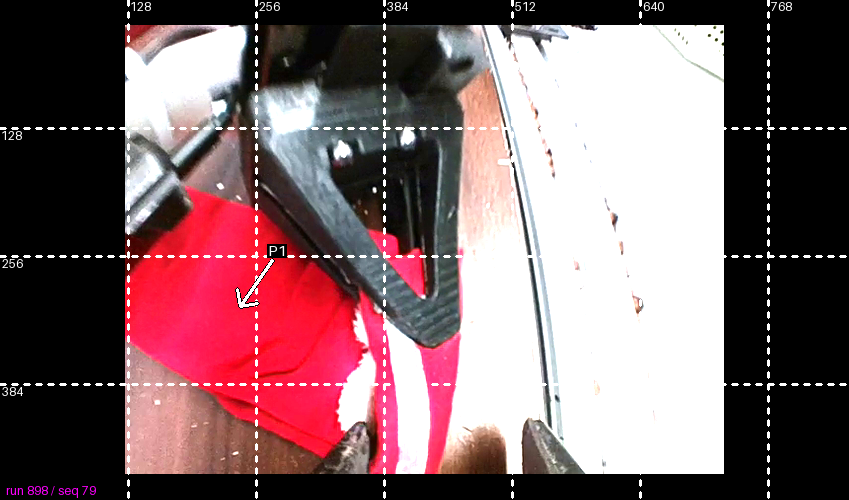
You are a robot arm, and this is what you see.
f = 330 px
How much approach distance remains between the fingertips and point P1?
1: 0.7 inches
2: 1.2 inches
2
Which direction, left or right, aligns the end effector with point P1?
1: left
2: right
1
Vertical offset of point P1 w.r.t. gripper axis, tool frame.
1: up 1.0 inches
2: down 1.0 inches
1
